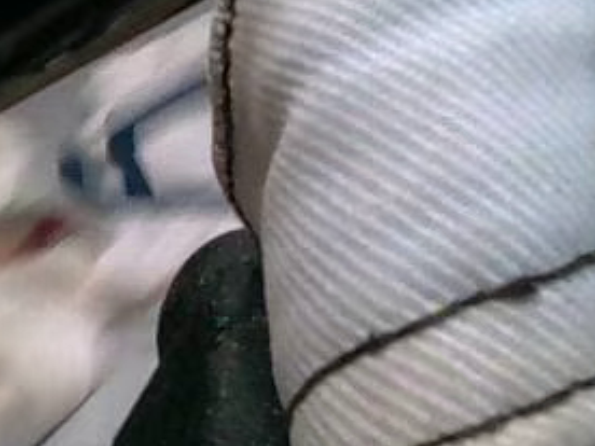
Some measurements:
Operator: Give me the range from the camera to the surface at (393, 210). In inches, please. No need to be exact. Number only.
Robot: 2
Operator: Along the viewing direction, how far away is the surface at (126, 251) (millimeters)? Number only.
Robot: 378
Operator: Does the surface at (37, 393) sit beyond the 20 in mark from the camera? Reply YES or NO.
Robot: NO.
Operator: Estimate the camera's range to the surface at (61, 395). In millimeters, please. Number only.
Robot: 318
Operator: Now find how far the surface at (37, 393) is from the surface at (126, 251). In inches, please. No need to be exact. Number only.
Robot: 3
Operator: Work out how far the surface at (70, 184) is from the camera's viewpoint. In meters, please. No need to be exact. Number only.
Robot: 0.51
